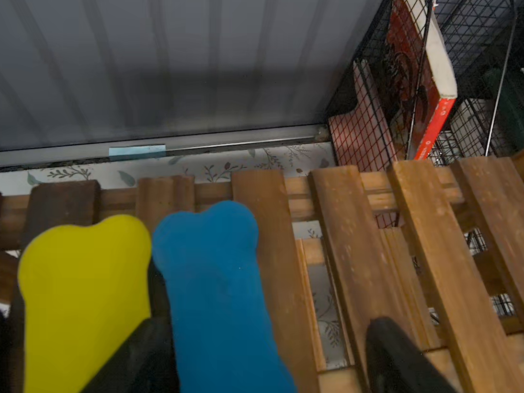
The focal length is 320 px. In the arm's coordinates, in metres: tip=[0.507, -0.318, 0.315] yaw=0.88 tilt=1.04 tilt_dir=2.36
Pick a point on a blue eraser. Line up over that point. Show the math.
Blue eraser: at (224, 302)
Spot straight below the gripper: (262, 334)
Gap right in the image ≈ -0.011 m
Gap up in the image ≈ 0.007 m
Image right, in the arm's axes = (cos(yaw), sin(yaw)) = (cos(0.88), sin(0.88)) = (0.637, 0.771)
Image up, in the arm's axes = (-sin(yaw), cos(yaw)) = (-0.771, 0.637)
Move = gap right * image right + gap up * image up = -0.011 * (0.637, 0.771) + 0.007 * (-0.771, 0.637) = (-0.012, -0.004) m
New position = tip + move = (0.507, -0.318) + (-0.012, -0.004) = (0.495, -0.322) m
Length of the move = sqrt((-0.012)^2 + (-0.004)^2) = 0.013 m
Lined up before the move (within 0.02 m)? 0.013 < 0.02, so yes
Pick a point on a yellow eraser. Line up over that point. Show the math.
Yellow eraser: at (82, 293)
Spot straight below the gripper: (262, 334)
Gap right in the image ≈ -0.056 m
Gap up in the image ≈ 0.011 m
Image right, in the arm's axes = (cos(yaw), sin(yaw)) = (cos(0.88), sin(0.88)) = (0.637, 0.771)
Image up, in the arm's axes = (-sin(yaw), cos(yaw)) = (-0.771, 0.637)
Move = gap right * image right + gap up * image up = -0.056 * (0.637, 0.771) + 0.011 * (-0.771, 0.637) = (-0.044, -0.036) m
New position = tip + move = (0.507, -0.318) + (-0.044, -0.036) = (0.463, -0.354) m
Length of the move = sqrt((-0.044)^2 + (-0.036)^2) = 0.057 m
Lined up before the move (within 0.02 m)? 0.057 >= 0.02, so no
